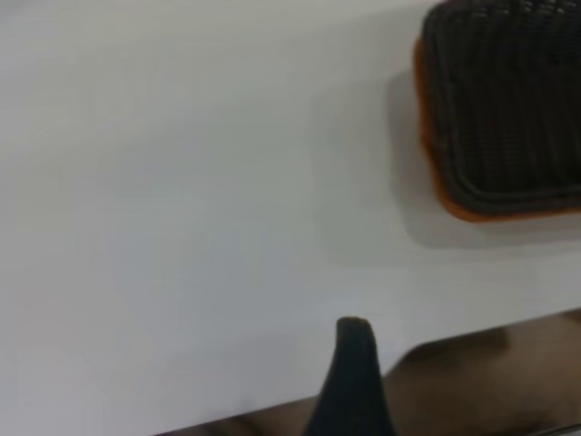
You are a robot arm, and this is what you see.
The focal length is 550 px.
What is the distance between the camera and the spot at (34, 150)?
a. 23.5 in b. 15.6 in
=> a
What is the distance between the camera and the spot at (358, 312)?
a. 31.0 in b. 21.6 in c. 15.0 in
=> b
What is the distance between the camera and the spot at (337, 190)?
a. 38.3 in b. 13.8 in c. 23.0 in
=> c
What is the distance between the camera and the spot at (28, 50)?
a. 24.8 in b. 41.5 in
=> a
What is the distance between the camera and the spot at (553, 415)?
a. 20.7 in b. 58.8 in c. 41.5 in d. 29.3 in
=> a
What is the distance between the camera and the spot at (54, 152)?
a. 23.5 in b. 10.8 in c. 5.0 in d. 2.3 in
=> a
